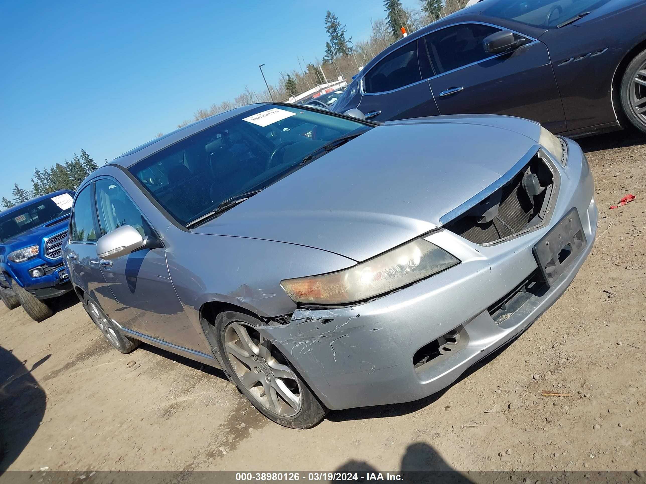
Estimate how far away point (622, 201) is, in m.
3.570
